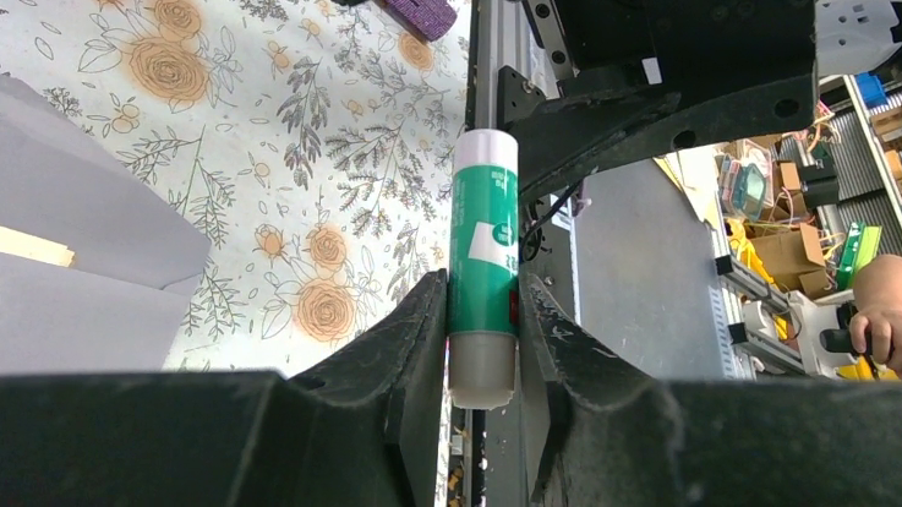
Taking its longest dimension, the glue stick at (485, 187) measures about 0.076 meters.
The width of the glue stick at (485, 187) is 0.018 meters.
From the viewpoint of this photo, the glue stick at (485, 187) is 0.146 meters away.
